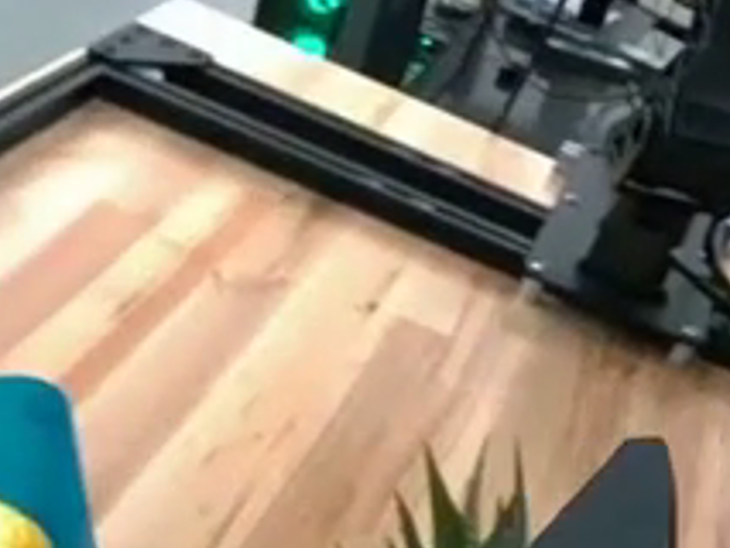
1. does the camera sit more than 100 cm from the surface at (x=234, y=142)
No
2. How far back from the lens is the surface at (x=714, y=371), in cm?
Seen from the camera, the surface at (x=714, y=371) lies at a depth of 71.1 cm.
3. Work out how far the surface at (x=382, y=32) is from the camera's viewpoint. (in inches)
The camera is separated from the surface at (x=382, y=32) by 82.3 in.
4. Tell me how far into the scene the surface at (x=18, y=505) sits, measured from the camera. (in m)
Looking through the camera, the surface at (x=18, y=505) is about 0.474 m away.
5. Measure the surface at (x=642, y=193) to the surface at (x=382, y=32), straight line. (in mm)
Going straight from the surface at (x=642, y=193) to the surface at (x=382, y=32) covers 1459 mm.
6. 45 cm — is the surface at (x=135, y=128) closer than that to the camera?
No
